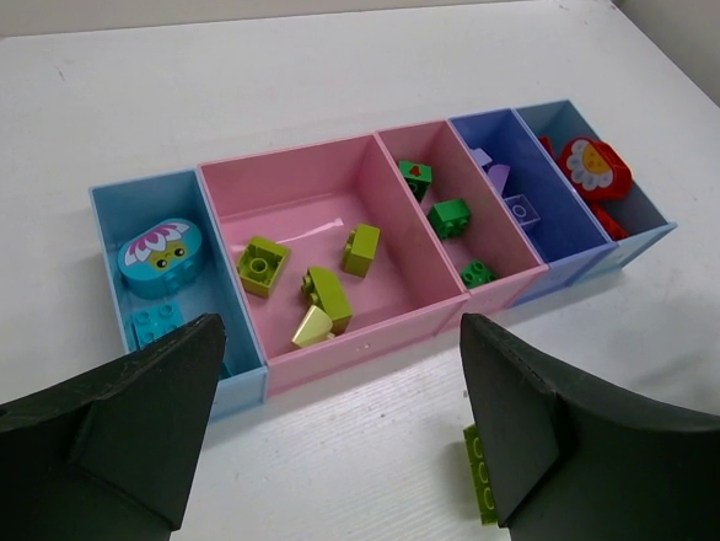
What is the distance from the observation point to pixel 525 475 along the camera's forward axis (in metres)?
0.092

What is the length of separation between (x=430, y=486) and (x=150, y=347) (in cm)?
28.3

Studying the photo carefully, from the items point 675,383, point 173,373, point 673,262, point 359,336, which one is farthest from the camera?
point 673,262

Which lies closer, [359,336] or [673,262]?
[359,336]

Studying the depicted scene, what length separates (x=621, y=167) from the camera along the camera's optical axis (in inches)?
16.78

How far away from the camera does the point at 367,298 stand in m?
0.404

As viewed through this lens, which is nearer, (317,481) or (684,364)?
(317,481)

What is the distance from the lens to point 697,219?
542 millimetres

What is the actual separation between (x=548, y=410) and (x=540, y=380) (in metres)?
0.010

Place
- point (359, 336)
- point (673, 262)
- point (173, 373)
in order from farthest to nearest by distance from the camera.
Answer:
1. point (673, 262)
2. point (359, 336)
3. point (173, 373)

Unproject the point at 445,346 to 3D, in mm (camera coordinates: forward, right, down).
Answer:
(399, 71, 63)

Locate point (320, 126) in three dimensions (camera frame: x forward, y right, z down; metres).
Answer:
(0.500, -0.042, -0.150)

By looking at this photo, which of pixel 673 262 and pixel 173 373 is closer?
pixel 173 373

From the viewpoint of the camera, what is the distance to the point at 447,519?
1.087 ft

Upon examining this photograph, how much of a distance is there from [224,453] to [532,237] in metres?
0.337

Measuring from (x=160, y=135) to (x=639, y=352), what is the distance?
19.18 inches

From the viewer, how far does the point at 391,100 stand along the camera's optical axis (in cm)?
54.2

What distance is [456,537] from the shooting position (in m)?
0.326

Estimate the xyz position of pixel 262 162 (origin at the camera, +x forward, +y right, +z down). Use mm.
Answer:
(378, -77, -85)

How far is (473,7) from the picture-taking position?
2.228ft

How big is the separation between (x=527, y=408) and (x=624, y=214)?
1.424 feet

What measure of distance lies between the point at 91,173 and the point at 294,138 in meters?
0.188

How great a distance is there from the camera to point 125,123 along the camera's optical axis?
45.2 cm
